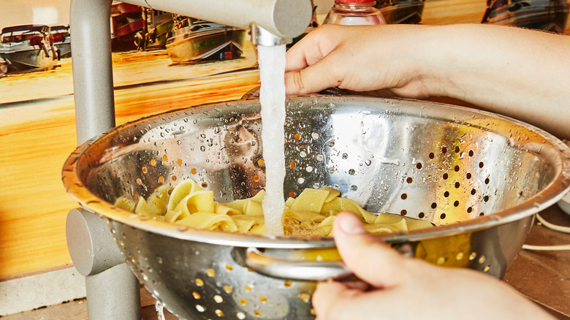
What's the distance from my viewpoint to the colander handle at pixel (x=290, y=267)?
around 43.8 cm
